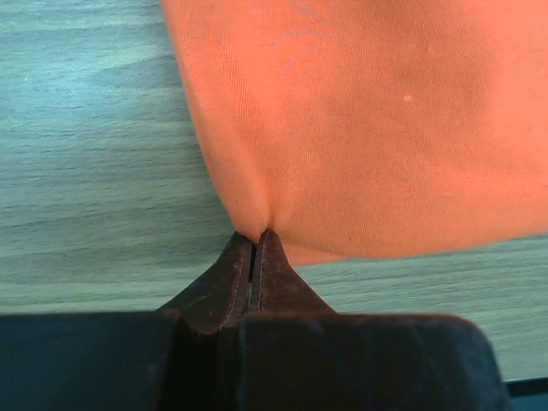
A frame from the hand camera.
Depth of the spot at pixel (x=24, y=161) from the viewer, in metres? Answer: approx. 0.124 m
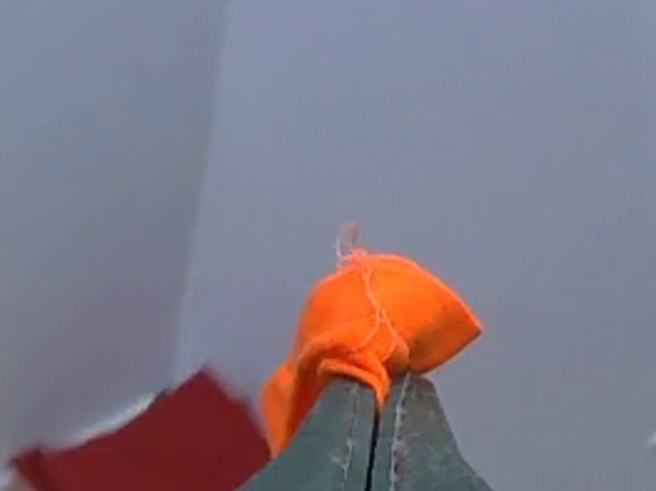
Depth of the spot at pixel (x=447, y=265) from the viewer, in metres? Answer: approx. 0.881 m
